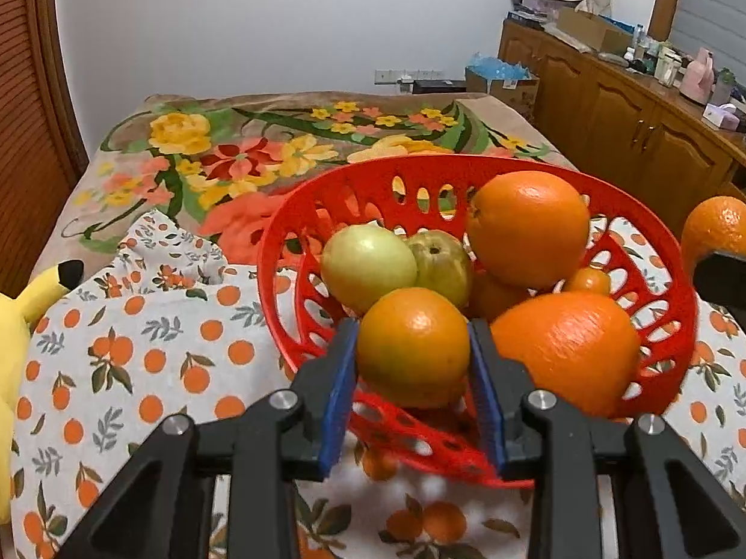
(1) will need to grip the small smooth orange seen at (413, 355), how wide is it
Measure in inches.
Solution: Approximately 1.3in
(2) Out of the orange-print cloth seen at (136, 364) and the small smooth orange seen at (413, 355), which one is the farther away?
Solution: The orange-print cloth
(3) From the camera, how far is the round red perforated plastic basket seen at (669, 292) in inches?
Solution: Approximately 7.5in
